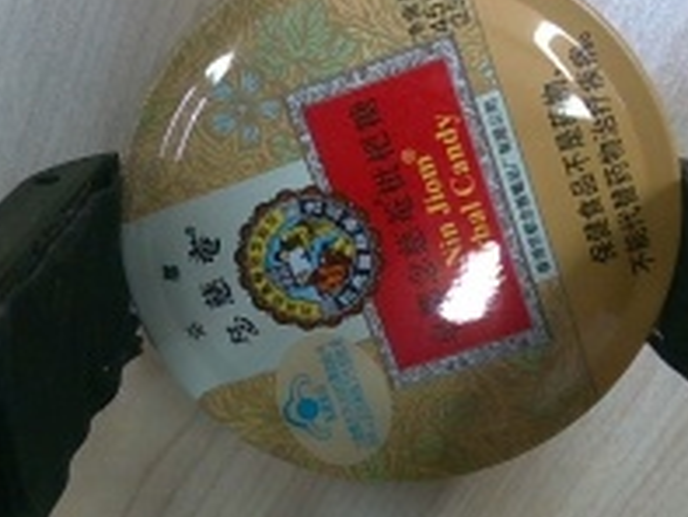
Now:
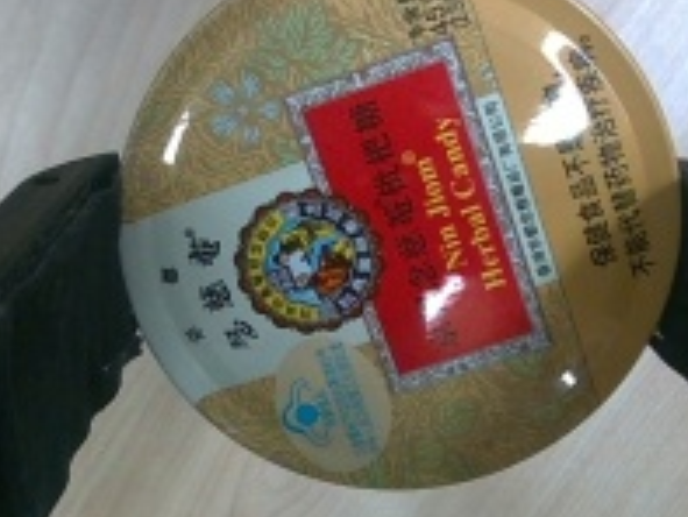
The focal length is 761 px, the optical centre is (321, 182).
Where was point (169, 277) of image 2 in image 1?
moved
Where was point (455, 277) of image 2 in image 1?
moved
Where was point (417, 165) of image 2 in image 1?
moved
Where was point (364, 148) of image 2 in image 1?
moved
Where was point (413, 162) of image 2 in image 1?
moved
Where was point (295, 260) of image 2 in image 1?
moved
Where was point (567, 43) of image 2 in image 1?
moved
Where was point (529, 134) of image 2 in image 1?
moved
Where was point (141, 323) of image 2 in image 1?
on the gripper
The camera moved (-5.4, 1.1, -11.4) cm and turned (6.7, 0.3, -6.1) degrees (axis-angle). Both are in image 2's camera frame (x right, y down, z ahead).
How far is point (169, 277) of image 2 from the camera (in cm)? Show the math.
In image 1: it moved, so can't triangulate
Estimated depth: about 9.2 cm
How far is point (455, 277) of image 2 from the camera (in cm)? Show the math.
In image 1: it moved, so can't triangulate
Estimated depth: about 9.0 cm
